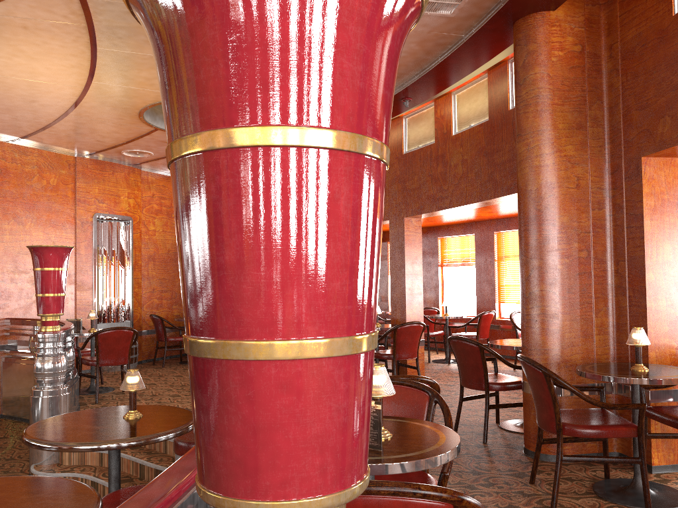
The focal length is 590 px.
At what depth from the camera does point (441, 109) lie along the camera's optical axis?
658 cm

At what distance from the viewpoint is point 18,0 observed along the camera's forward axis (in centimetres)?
397

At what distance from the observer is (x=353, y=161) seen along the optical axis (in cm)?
66

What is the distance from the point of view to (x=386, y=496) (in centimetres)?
131

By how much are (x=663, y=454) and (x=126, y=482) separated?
385cm

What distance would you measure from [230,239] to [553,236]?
12.5ft

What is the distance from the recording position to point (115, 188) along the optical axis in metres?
9.02

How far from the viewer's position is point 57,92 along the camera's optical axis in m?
5.86

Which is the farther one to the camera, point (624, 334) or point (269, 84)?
point (624, 334)

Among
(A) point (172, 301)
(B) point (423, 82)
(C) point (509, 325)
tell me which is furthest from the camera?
(A) point (172, 301)

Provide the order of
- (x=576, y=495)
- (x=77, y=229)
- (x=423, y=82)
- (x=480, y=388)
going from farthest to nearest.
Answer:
(x=77, y=229) > (x=423, y=82) > (x=480, y=388) > (x=576, y=495)

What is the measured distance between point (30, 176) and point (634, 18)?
24.1ft

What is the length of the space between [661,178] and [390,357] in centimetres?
350

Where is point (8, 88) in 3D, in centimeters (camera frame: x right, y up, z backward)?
(-322, 170, -573)

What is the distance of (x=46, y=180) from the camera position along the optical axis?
8.13 meters

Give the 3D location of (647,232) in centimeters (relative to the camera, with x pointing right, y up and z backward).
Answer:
(202, 19, -383)

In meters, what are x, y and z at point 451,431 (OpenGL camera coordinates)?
(0.40, -0.61, -2.10)

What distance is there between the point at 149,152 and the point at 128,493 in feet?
22.3

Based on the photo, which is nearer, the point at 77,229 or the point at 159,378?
the point at 159,378

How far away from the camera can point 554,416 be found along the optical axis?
10.8 ft

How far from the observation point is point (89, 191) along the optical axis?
28.4 ft

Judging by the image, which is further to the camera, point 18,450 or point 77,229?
point 77,229

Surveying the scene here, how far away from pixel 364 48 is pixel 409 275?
6686 millimetres
